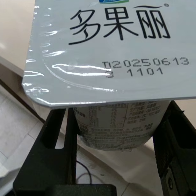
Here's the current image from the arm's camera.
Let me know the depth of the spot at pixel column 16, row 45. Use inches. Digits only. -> 14.7
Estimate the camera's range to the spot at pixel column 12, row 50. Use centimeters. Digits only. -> 36.7
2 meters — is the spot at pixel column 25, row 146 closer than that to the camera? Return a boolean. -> true
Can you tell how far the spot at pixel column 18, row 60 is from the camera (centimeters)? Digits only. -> 35.2
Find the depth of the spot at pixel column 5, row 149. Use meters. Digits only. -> 1.272
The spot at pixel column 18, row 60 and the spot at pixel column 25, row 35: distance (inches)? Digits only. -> 2.3
